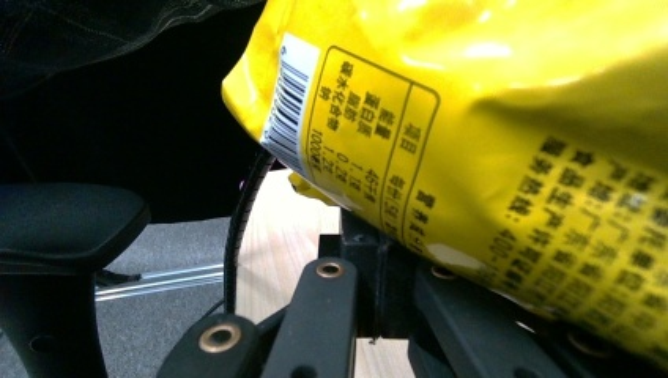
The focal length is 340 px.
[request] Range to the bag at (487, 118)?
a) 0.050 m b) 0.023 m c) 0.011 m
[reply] a
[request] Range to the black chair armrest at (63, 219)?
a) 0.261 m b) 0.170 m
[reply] a
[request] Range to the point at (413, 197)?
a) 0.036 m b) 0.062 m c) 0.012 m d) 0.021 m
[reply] b
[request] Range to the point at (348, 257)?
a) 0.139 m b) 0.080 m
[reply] b
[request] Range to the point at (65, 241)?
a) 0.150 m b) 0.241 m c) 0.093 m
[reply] b
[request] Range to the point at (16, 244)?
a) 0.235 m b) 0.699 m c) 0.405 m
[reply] a
